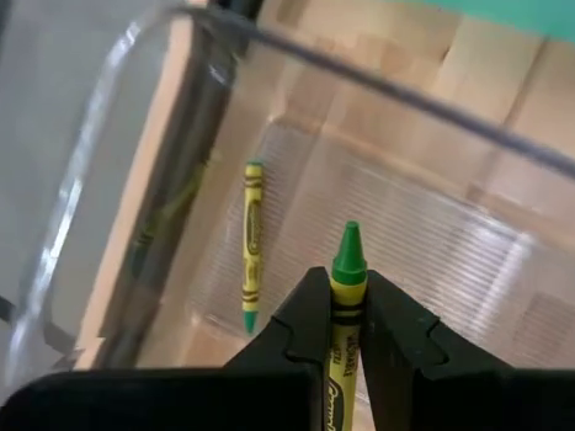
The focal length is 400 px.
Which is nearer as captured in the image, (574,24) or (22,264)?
(574,24)

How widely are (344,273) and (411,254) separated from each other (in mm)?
123

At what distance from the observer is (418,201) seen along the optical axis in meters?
0.199

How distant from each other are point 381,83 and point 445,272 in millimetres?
102

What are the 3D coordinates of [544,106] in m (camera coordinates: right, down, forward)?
(0.122, -0.052, 0.182)

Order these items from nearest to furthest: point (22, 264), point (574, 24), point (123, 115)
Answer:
point (574, 24) < point (123, 115) < point (22, 264)

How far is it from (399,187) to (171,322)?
0.498ft

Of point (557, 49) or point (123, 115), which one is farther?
point (123, 115)

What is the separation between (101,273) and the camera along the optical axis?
229mm

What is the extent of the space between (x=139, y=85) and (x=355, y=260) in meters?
0.188

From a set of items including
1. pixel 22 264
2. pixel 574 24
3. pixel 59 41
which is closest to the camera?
pixel 574 24

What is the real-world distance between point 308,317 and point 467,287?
152 millimetres

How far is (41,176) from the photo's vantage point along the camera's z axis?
1.223 m

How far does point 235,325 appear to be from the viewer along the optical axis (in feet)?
0.751

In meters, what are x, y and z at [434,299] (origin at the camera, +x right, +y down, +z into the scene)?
(0.076, 0.044, 0.202)

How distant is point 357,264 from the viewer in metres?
0.091

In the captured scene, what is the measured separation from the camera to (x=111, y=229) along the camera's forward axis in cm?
24.5

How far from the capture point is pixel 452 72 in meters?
0.190

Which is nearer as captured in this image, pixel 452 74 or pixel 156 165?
pixel 452 74

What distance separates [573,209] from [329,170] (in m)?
0.120

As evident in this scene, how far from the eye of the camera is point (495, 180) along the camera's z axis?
190mm

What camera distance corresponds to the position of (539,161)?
0.606 feet

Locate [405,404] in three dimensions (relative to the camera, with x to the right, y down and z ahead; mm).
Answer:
(18, 29, 60)
